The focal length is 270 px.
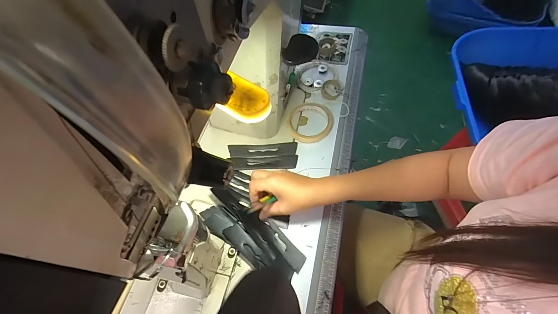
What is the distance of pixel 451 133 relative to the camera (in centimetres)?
132.8

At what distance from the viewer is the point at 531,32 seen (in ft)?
2.299

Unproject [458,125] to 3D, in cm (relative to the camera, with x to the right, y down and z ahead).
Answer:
(88.1, -15.2, 132.2)

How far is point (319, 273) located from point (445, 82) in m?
1.433

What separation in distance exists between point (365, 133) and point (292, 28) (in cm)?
87.9

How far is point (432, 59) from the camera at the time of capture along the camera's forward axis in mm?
1504

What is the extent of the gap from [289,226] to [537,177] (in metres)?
0.319

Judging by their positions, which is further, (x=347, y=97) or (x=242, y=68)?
(x=347, y=97)

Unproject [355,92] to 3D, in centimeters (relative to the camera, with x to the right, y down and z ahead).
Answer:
(16.7, -14.2, 59.1)

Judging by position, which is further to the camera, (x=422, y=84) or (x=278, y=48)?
(x=422, y=84)

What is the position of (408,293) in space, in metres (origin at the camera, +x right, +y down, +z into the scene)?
(0.185, 0.196, 0.387)

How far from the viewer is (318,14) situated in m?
1.834

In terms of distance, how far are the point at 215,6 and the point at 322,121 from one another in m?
0.408

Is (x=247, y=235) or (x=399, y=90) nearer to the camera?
(x=247, y=235)

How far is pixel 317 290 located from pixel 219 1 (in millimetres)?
392

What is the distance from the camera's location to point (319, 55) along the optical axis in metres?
0.633

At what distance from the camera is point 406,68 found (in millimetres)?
1552

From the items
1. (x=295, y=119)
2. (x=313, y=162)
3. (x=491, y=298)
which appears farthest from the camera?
(x=295, y=119)

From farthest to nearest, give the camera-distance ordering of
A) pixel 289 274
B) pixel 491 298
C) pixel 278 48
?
1. pixel 289 274
2. pixel 278 48
3. pixel 491 298

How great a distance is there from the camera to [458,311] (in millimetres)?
246

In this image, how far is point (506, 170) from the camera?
0.300m

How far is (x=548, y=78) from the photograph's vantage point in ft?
2.246

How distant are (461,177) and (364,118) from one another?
3.550 ft
